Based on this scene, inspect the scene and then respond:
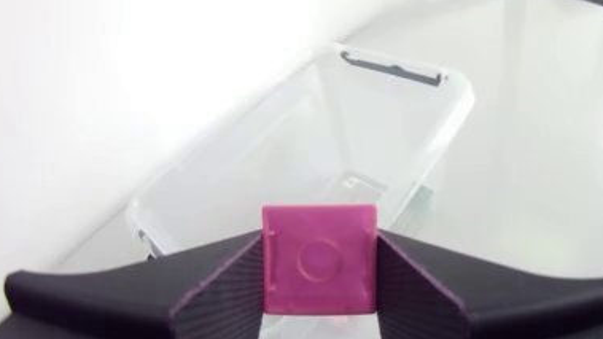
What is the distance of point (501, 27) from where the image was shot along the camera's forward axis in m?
0.640

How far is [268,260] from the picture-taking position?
3.81 inches

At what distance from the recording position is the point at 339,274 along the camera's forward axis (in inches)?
3.77

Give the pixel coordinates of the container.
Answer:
[438, 121]

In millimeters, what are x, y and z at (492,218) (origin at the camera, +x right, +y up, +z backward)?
(222, -61, -379)

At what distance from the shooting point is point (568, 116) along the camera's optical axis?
0.439 meters

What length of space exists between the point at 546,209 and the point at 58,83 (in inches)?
25.76

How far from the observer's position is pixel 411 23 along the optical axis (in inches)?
28.90

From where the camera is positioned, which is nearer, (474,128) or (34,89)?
(34,89)

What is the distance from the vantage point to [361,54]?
36.9 cm

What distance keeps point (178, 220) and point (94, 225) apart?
0.330 metres

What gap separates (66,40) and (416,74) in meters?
0.442

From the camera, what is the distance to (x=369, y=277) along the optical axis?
95mm

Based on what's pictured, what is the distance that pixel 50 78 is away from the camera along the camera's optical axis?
0.395m

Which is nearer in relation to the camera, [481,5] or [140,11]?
[140,11]

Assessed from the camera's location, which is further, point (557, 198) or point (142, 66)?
point (142, 66)

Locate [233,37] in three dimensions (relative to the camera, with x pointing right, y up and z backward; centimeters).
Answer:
(-11.7, 22.1, -57.1)

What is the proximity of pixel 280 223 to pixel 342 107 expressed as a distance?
34.2cm
